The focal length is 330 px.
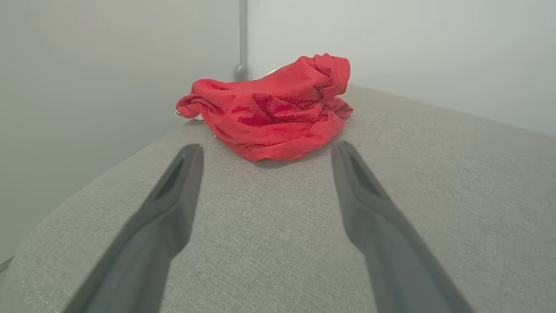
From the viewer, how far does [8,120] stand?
44.6 cm

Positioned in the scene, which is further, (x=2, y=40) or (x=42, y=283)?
(x=2, y=40)

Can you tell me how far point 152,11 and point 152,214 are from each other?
0.62 meters

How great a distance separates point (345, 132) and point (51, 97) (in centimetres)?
44.3

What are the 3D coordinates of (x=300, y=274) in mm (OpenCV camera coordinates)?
(16, 86, 243)

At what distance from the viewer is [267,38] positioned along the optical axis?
0.84 m

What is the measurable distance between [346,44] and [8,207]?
70.5 cm

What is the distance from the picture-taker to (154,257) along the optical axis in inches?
2.88

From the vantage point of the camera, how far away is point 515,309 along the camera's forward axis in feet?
0.72

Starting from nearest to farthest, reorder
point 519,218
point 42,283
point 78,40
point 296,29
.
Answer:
point 42,283
point 519,218
point 78,40
point 296,29

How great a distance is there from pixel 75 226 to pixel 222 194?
0.13 meters

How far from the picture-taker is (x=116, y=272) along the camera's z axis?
0.215 ft

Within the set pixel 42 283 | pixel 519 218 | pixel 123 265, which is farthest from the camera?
pixel 519 218

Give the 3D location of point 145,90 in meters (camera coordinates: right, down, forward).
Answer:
(-0.265, -0.131, 0.639)

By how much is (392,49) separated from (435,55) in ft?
0.29

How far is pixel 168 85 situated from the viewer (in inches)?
27.06

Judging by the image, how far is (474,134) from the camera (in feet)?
1.30

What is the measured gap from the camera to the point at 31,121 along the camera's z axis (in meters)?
0.47

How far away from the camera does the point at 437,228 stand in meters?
0.27

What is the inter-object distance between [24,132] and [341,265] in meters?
0.49

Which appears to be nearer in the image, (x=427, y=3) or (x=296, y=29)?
(x=427, y=3)

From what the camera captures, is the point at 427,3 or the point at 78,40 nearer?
the point at 78,40

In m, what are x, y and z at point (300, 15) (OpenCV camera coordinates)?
(0.053, -0.342, 0.759)
